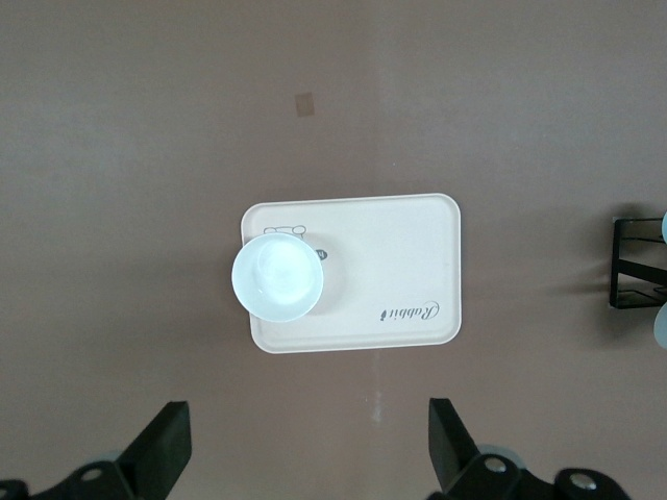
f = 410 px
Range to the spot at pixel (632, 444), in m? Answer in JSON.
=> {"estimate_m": 0.628}
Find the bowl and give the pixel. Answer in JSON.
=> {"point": [276, 276]}
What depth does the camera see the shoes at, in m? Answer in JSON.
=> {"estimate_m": null}
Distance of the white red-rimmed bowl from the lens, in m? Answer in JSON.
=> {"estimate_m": null}
